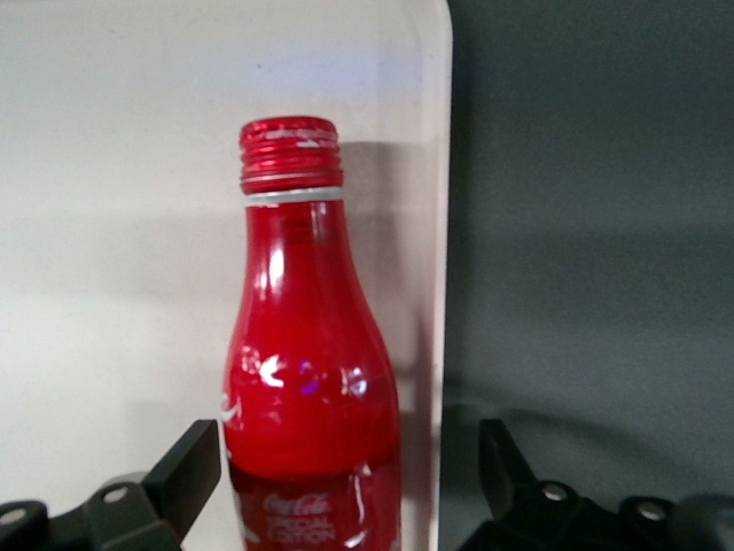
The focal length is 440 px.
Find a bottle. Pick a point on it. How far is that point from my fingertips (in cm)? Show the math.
Where the fingertips would meet: at (344, 428), depth ≈ 15.5 cm
Bottle: at (307, 379), depth ≈ 11.6 cm
Forward = object depth − fingertip depth = 11.6 − 15.5 = -3.9 cm
Right of the fingertips ≈ -0.7 cm
Down from the fingertips ≈ -2.6 cm
Total distance = √(forward² + right² + down²) = √((-3.9)² + (-0.7)² + (-2.6)²) = 4.7 cm
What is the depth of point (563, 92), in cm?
14.3
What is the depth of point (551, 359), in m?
0.157
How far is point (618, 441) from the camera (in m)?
0.157
